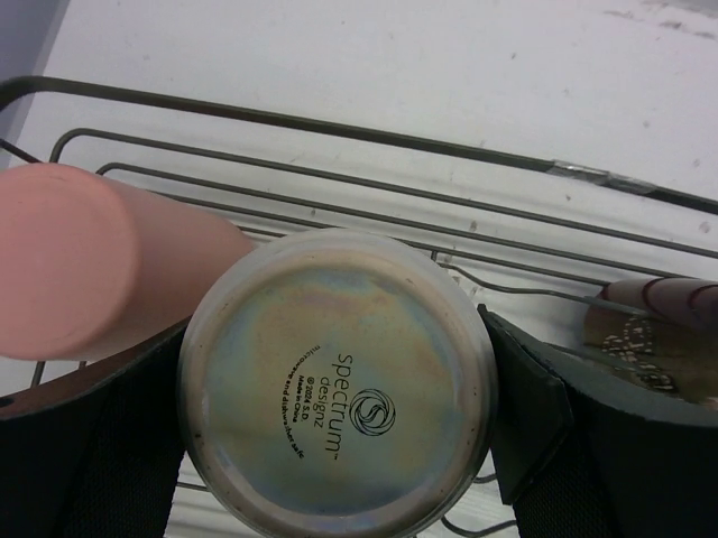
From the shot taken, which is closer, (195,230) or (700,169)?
(195,230)

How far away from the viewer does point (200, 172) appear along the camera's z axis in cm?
29.2

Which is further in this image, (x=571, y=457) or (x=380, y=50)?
(x=380, y=50)

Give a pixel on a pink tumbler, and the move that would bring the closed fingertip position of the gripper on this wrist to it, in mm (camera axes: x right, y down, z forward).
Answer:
[79,263], offset (-79, -27, -17)

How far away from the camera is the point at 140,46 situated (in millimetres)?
302

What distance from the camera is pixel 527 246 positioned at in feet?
0.96

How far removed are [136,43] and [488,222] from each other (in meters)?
0.27

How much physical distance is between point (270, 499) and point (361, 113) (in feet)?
0.84

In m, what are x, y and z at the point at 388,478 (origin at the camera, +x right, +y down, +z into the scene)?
(0.006, 0.052, 0.109)

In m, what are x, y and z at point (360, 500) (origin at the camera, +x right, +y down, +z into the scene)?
(-0.001, 0.057, 0.109)

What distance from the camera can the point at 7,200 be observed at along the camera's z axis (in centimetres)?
13.2

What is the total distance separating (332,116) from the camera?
30.0cm

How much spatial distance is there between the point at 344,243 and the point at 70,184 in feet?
0.29

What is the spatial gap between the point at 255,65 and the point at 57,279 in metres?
0.23

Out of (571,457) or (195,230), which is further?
(195,230)

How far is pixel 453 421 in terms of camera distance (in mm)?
109

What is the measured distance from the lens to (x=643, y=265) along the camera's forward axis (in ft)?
0.97

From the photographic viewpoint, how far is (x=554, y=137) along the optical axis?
0.30 metres
